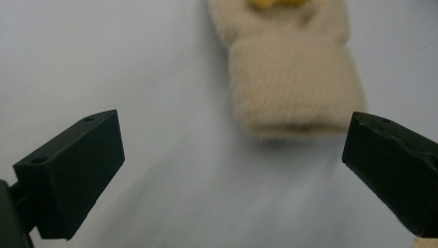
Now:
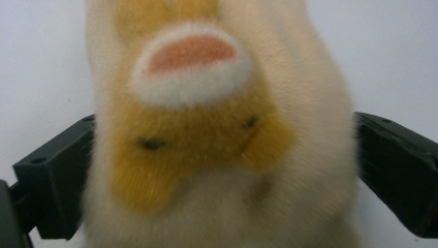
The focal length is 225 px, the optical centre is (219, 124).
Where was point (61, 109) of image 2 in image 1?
[177, 18]
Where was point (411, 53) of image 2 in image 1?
[380, 22]
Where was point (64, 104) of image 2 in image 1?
[179, 17]
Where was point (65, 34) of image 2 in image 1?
out of view
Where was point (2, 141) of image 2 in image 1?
[144, 28]
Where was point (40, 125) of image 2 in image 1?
[165, 24]
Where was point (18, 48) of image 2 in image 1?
out of view
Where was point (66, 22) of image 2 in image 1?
out of view
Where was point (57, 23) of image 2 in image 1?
out of view
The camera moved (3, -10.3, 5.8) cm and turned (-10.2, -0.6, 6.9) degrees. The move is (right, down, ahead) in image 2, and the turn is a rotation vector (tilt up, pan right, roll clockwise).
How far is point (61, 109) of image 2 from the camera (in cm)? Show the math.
Same point in image 1: (177, 18)
Lens distortion: small
With the camera's turn undone = (177, 18) rotated by (10.2, 0.6, -6.9) degrees = (159, -29)
Parallax in y = -29 - 109 = -138 px
Pixels from centre = -29 - 124 = -153 px
Depth = (focal length * move down - pixels from centre * move ahead) / parallax = (225 * (-10.3) - (-153) * 5.8) / (-138) = (-2317.5 - (-887.4)) / (-138) = -1430.1 / (-138) = 10.4 cm
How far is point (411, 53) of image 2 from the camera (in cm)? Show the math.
Same point in image 1: (380, 22)
Lens distortion: small
With the camera's turn undone = (380, 22) rotated by (10.2, 0.6, -6.9) degrees = (385, -54)
Parallax in y = -54 - 53 = -107 px
Pixels from centre = -54 - 124 = -178 px
Depth = (focal length * move down - pixels from centre * move ahead) / parallax = (225 * (-10.3) - (-178) * 5.8) / (-107) = (-2317.5 - (-1032.4)) / (-107) = -1285.1 / (-107) = 12.0 cm
